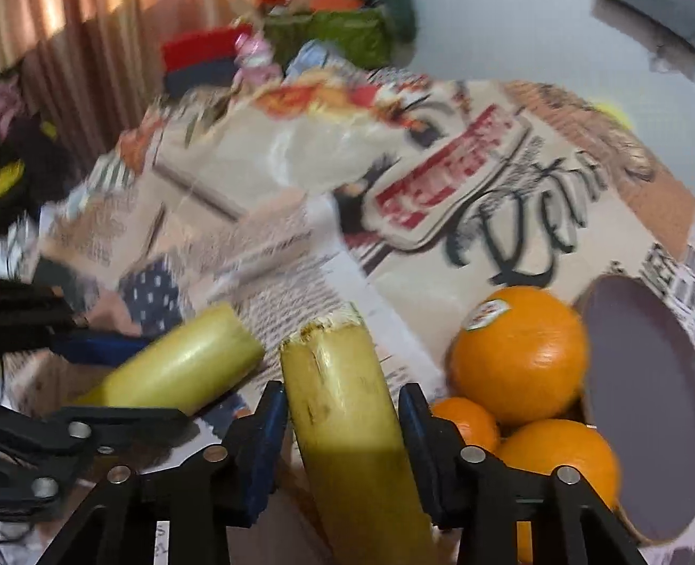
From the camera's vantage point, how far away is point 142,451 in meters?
0.112

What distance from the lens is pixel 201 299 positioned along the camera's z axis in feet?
0.523

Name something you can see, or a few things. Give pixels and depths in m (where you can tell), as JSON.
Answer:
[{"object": "large stickered orange", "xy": [518, 354], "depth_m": 0.122}, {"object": "flat purple-grey plate", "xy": [648, 412]}]

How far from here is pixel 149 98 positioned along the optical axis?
3.800 feet

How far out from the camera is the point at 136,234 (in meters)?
0.241

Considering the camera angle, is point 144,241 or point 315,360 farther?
point 144,241

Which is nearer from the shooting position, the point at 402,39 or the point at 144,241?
the point at 144,241

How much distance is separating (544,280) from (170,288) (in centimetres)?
23.8

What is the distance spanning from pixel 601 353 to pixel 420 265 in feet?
0.418

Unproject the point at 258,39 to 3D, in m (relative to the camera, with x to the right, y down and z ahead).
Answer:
(-0.223, -0.641, 0.665)

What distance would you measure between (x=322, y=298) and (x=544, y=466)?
13.4 centimetres

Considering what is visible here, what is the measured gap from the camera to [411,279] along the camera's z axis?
0.629ft

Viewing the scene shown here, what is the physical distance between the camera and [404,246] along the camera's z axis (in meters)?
0.207

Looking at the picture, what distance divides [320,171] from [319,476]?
0.211 meters

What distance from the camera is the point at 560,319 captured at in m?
0.121

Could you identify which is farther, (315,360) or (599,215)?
(599,215)

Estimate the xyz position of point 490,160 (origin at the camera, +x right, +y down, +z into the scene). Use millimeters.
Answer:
(140, -122, 287)

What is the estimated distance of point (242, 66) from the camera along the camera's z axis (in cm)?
67.7
